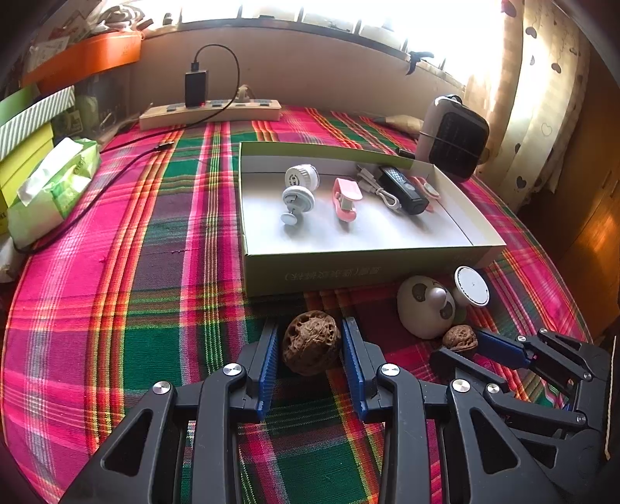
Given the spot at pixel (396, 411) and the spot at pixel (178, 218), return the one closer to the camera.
The spot at pixel (396, 411)
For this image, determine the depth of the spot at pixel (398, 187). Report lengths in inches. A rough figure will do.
9 in
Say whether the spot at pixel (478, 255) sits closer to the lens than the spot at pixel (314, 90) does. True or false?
True
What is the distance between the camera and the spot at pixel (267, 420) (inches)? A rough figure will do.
4 in
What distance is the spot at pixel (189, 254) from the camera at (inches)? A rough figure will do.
6 in
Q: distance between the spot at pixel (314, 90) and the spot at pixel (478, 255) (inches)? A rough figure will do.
20 in
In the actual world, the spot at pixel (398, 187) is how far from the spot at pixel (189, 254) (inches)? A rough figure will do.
8 in
